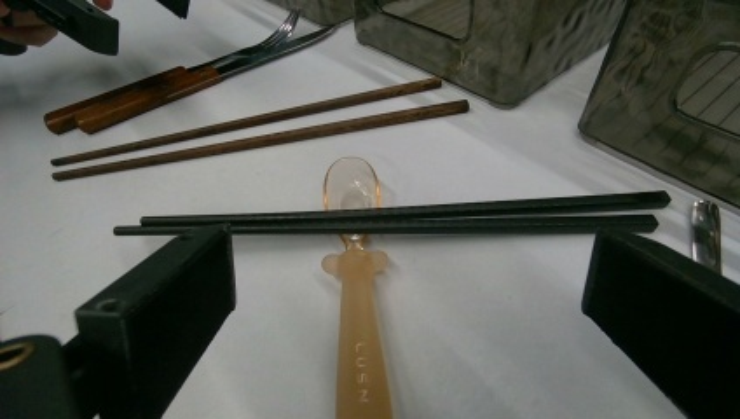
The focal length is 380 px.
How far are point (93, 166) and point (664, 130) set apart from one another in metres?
0.31

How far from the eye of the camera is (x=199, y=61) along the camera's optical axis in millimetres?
308

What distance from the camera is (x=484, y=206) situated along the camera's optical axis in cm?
16.9

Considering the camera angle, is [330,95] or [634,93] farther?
[330,95]

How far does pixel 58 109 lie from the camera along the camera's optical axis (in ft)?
0.93

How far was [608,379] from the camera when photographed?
0.13 m

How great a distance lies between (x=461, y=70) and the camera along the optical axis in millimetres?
233

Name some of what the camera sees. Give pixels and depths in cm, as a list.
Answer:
- amber spoon (355,288): 14.7 cm

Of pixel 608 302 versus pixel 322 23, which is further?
pixel 322 23

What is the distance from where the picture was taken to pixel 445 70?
24.2 centimetres

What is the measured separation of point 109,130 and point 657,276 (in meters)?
0.30

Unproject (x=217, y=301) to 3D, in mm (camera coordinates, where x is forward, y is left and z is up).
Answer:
(81, 33, -19)

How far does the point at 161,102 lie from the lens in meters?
0.27

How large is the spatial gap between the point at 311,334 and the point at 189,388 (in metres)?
0.05

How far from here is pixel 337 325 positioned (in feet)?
0.49

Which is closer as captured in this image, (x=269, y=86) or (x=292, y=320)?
(x=292, y=320)

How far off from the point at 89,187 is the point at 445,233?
205mm

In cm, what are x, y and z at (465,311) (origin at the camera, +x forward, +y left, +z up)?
(14.7, -3.7, -3.9)
